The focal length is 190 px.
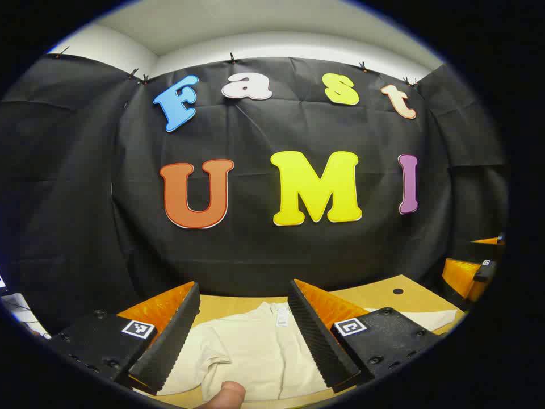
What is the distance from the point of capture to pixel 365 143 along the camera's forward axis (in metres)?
0.653

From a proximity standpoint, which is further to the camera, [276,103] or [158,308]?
[276,103]

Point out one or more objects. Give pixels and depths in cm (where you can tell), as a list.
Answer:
- wooden table (384, 295): 55.1 cm
- cream garment (253, 352)

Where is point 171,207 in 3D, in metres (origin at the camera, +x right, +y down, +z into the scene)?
(-0.402, 0.013, 0.644)

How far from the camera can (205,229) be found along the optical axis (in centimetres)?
64.6

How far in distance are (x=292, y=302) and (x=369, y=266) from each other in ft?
2.300

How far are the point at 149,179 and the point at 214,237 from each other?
1.328 ft

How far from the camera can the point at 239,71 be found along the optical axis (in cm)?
66.4

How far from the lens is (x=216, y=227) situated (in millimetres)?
647

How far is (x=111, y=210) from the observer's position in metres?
0.572

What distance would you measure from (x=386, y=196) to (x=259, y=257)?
57.9 centimetres

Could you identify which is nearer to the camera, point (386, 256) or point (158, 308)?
point (158, 308)

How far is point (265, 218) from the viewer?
2.105ft

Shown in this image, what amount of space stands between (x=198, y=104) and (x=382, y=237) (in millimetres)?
1031

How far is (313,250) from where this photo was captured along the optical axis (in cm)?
64.6

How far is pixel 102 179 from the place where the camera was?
0.529 metres

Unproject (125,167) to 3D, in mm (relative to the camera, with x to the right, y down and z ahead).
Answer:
(-644, -198, 596)
